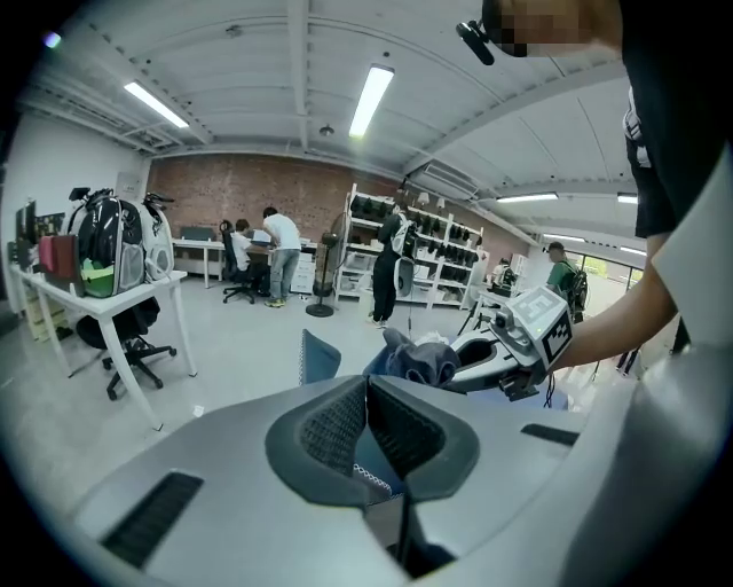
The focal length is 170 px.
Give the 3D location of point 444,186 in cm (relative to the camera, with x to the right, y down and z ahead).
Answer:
(166.2, -221.6, 313.8)

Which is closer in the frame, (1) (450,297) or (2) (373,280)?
(2) (373,280)

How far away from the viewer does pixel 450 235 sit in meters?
3.392

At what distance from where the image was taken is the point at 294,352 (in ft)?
5.211

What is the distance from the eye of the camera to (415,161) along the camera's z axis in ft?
9.156

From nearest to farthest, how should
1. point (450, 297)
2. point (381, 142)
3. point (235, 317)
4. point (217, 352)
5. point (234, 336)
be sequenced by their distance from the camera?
point (217, 352)
point (234, 336)
point (235, 317)
point (381, 142)
point (450, 297)

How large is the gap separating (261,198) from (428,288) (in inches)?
153.02

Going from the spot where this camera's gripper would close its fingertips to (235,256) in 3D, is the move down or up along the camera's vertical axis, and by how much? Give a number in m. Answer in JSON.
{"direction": "up", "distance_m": 0.543}

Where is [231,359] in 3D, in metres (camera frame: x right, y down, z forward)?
(-1.187, 0.602, 1.261)

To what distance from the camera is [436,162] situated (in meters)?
2.605

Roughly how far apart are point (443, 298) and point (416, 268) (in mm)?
1133

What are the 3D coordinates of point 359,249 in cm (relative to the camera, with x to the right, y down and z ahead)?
(-12.4, -78.4, 315.2)

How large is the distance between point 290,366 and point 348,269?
1936 millimetres

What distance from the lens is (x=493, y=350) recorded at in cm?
20.3

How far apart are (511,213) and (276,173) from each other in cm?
599.1

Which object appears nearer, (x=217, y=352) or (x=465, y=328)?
(x=217, y=352)

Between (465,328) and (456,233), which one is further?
(456,233)

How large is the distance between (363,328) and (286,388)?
1324 mm

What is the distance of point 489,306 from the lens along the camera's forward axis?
7.199ft

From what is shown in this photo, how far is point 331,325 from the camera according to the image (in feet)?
7.385

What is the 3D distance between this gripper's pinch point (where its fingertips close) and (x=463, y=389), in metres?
0.165

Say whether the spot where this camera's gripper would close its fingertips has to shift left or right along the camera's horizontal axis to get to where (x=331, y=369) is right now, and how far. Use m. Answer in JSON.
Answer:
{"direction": "left", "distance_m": 0.120}

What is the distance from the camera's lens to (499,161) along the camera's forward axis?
206.3cm

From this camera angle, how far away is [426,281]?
11.599 feet

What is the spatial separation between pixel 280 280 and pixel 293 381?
5.094ft

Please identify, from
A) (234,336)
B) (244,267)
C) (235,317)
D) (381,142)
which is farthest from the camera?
(381,142)

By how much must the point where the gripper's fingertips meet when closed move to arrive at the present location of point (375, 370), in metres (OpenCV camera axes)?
(0.038, 0.340, 0.706)
